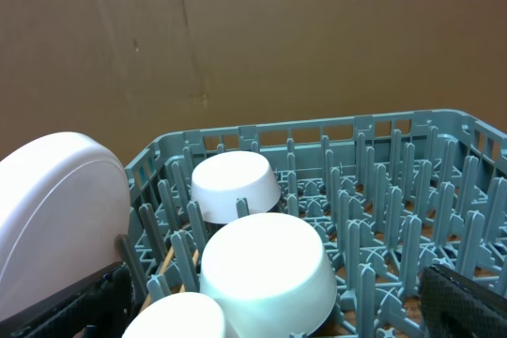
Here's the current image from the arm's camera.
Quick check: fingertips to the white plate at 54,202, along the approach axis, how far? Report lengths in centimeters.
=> Approx. 8.0 centimeters.
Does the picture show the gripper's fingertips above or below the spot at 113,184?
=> In the picture, the gripper's fingertips are below the spot at 113,184.
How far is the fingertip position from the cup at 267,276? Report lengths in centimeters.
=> 12.6 centimeters from the fingertips.
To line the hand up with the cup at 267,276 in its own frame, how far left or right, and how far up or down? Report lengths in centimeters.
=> It's 0.7 centimeters left and 8.7 centimeters down.
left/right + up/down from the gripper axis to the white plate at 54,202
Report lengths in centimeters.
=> You'd move 13.1 centimeters left and 2.1 centimeters down.
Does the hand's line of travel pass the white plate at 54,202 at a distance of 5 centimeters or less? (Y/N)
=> N
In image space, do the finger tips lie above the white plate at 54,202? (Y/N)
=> N.
